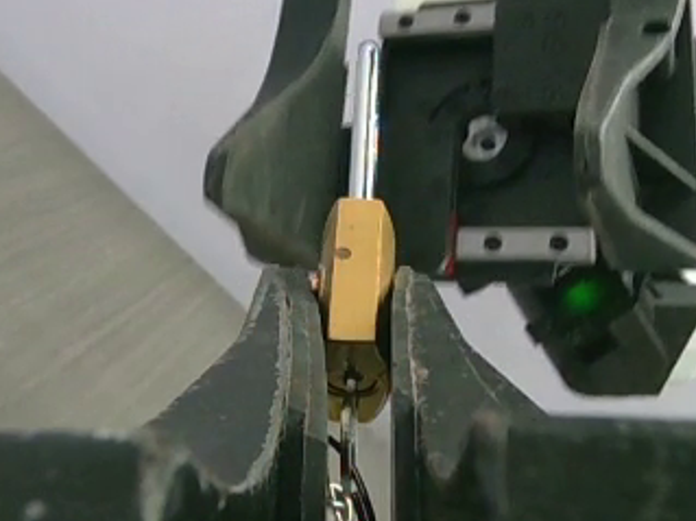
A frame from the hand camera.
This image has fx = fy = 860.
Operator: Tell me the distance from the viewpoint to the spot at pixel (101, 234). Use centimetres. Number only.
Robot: 74.5
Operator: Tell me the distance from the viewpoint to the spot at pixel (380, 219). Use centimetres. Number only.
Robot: 13.9
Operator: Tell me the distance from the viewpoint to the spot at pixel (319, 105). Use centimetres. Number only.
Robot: 25.4
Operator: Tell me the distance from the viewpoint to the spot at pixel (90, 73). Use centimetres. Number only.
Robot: 85.1
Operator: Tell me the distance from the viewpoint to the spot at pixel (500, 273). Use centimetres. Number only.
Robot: 26.2
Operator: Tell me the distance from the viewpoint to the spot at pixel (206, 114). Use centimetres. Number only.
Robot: 83.6
